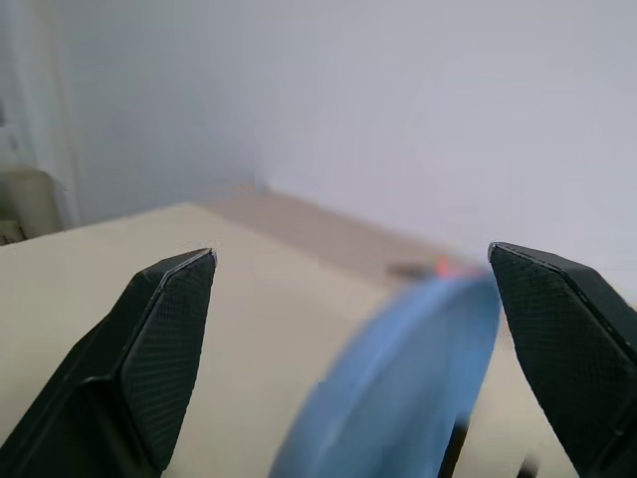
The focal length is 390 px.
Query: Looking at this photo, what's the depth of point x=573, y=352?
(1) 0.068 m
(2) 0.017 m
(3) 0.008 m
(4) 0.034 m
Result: 1
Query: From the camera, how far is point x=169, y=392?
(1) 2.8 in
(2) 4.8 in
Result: 1
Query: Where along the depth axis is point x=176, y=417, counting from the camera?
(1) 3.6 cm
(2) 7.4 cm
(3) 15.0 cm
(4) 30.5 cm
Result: 2
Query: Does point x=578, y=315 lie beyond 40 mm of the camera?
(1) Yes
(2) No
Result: 1
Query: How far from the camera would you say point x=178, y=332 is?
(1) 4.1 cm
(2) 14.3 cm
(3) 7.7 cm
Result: 3
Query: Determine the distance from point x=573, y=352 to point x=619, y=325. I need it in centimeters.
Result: 1.0 cm
